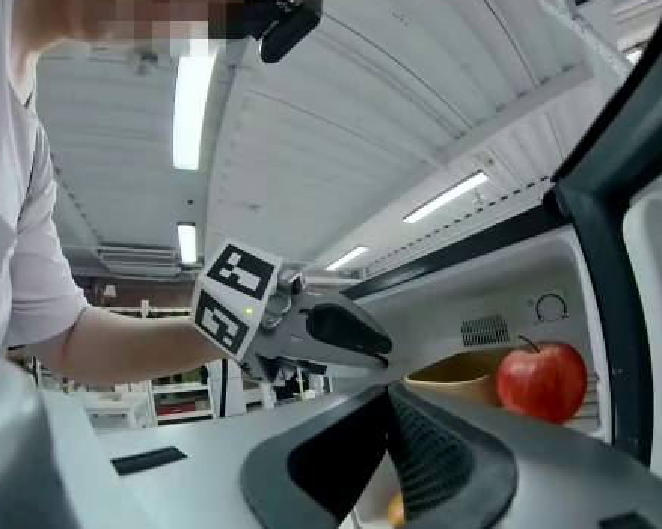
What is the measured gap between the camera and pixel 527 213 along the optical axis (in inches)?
4.87

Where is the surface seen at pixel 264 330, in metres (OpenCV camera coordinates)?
(-0.063, 0.061, 0.211)

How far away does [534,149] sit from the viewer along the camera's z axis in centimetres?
182.2

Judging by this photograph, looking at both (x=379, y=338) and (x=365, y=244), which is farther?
(x=365, y=244)

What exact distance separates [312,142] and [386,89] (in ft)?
2.647

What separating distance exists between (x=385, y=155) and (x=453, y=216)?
1874 millimetres

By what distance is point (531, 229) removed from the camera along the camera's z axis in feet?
0.397

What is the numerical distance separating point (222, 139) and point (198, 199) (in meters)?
1.237

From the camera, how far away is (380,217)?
3.102 meters

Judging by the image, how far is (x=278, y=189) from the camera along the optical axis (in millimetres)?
2651

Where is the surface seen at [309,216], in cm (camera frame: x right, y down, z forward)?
(-31.0, -68.4, 328.1)

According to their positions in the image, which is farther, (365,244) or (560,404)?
(365,244)

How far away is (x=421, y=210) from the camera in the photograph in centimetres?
254.3

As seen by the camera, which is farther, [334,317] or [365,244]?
[365,244]

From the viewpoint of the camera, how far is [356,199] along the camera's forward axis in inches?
115.99

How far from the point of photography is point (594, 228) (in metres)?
0.056

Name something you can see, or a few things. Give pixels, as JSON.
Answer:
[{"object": "container", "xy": [454, 369]}]

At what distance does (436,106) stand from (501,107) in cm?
64.2
